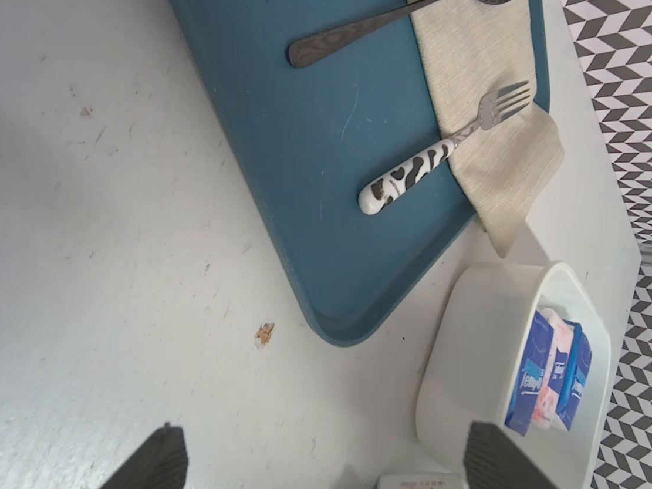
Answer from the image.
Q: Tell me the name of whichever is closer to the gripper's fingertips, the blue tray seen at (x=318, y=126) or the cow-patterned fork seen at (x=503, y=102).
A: the blue tray
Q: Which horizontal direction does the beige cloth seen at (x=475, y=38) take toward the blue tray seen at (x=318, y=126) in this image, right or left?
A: left
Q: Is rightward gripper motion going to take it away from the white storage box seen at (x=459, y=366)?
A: no
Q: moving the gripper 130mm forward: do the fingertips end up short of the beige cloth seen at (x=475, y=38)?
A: yes
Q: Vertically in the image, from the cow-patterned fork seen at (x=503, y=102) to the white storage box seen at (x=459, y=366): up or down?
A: down
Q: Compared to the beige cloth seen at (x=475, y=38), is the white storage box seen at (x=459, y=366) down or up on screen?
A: down
